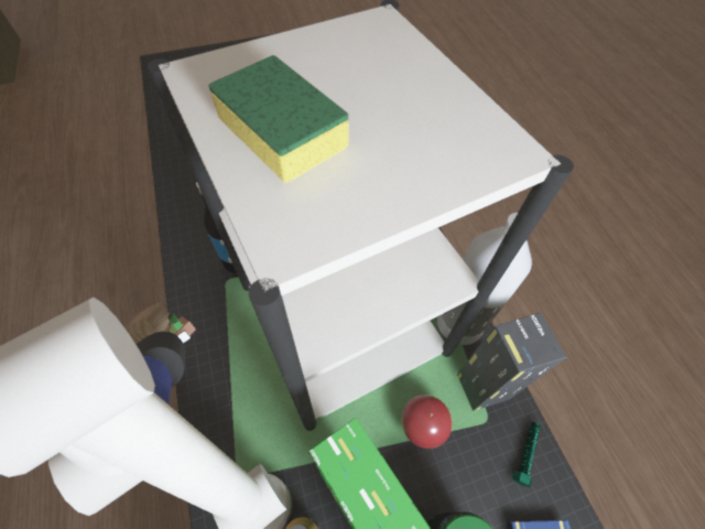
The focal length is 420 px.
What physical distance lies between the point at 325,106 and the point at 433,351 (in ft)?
1.698

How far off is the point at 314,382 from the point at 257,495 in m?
0.237

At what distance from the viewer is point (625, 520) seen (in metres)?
1.177

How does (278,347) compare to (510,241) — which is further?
(510,241)

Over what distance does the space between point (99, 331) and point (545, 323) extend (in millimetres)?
513

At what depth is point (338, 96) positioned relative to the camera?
399 millimetres

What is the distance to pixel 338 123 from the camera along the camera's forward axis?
331mm

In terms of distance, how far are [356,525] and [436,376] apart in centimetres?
39.2

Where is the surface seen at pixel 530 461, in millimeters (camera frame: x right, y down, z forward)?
(277, 306, 646)

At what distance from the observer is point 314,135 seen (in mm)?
321

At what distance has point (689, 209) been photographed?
178.1cm

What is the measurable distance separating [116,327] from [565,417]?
1.424 metres

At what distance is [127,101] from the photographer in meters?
2.082

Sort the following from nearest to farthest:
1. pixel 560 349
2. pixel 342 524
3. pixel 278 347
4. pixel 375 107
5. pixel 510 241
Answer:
1. pixel 278 347
2. pixel 375 107
3. pixel 510 241
4. pixel 560 349
5. pixel 342 524

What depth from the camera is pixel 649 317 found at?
151.0 cm

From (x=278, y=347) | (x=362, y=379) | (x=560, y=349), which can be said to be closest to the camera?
(x=278, y=347)

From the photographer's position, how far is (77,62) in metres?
2.245

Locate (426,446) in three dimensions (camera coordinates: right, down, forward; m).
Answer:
(0.113, 0.276, 0.629)

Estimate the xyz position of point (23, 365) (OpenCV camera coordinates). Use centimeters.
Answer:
(-15.9, 4.9, 20.1)

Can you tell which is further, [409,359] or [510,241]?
[409,359]

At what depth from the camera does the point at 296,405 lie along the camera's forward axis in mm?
530

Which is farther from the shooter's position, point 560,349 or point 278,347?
point 560,349

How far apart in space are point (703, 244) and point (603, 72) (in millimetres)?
1145
